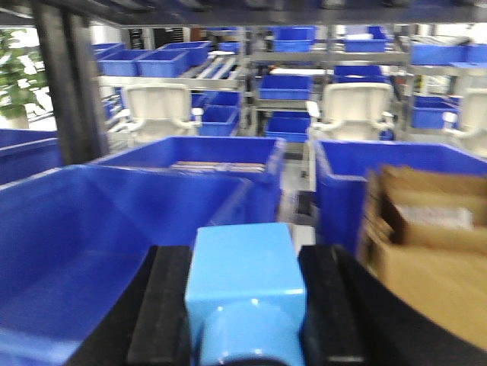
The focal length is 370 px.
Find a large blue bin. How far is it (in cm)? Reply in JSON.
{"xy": [99, 236], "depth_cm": 66.2}
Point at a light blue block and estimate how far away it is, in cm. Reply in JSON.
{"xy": [244, 285], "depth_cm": 9.2}
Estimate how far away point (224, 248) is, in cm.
10.7
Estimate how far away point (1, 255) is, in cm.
50.1
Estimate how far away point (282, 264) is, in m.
0.100
